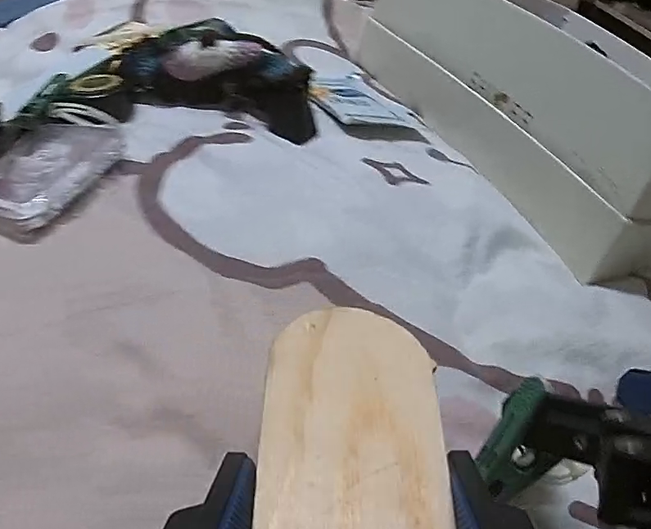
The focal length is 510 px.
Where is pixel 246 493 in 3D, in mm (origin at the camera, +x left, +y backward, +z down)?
(17, -97, 48)

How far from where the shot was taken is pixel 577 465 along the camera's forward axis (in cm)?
16.3

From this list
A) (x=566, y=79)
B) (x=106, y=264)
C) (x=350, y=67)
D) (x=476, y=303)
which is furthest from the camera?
(x=350, y=67)

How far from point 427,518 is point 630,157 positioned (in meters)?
0.229

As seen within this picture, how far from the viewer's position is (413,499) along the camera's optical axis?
94mm

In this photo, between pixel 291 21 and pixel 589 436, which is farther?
pixel 291 21

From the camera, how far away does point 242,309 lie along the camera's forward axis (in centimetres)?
18.5

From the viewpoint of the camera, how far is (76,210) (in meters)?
0.207

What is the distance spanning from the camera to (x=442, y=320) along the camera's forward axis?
0.206 m

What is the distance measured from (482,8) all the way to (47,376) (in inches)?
13.12

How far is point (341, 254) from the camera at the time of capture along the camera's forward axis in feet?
0.728

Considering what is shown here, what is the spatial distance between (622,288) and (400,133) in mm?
173

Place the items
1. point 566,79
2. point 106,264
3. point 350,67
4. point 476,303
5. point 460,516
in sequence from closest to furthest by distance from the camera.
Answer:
point 460,516 < point 106,264 < point 476,303 < point 566,79 < point 350,67

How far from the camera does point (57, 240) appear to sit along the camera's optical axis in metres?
0.192

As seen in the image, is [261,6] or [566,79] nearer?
[566,79]

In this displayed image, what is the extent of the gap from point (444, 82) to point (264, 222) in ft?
0.669

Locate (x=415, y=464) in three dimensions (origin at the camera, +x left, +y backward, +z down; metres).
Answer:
(-0.019, -0.100, 0.042)

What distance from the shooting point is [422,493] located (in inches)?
3.72

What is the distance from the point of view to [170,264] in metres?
0.194

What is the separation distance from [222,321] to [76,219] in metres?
0.086

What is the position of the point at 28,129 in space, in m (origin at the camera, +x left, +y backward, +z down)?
(0.158, -0.230, -0.077)

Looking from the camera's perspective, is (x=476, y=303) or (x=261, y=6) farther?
(x=261, y=6)

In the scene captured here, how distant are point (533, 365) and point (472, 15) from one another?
0.826 feet
